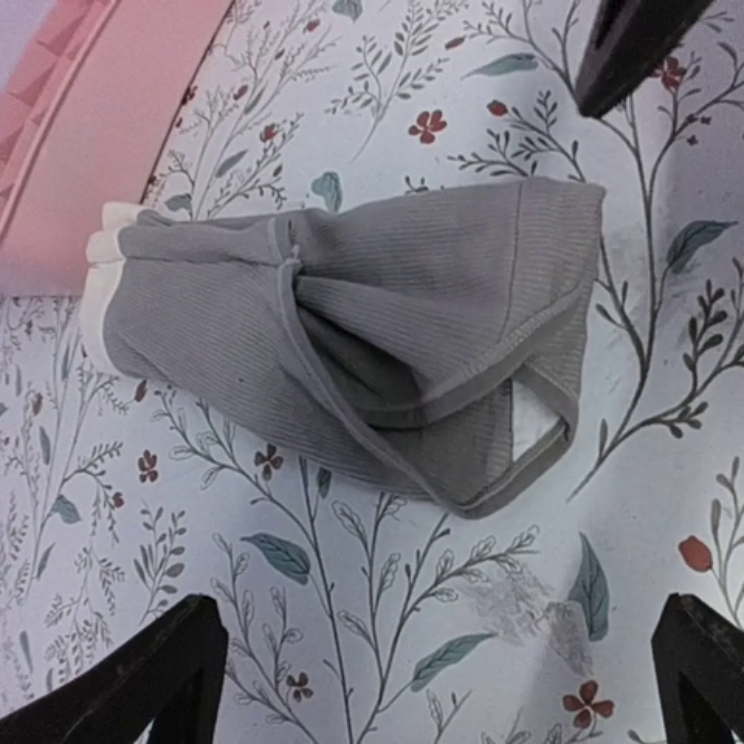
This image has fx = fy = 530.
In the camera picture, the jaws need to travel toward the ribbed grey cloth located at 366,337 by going up.
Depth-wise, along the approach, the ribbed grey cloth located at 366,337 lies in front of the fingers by 8.5 centimetres.
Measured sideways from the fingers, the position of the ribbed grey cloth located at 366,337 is 2.2 centimetres left.
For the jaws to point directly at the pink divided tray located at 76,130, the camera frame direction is up.
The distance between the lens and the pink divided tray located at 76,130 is 21.9 centimetres.
